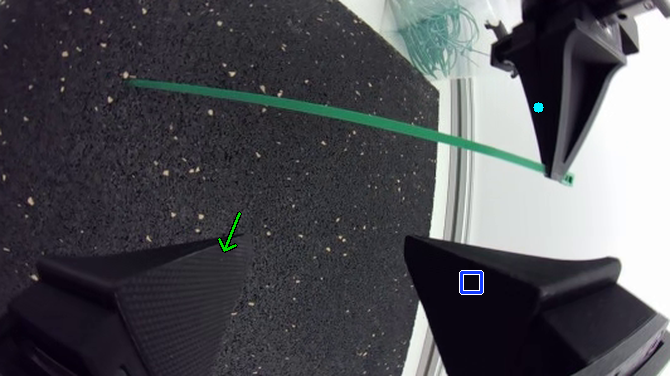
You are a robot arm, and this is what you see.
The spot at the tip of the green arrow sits 8.2 cm from the camera.
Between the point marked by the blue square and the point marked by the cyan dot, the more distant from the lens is the point marked by the cyan dot.
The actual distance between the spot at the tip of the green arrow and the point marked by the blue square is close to 7.0 cm.
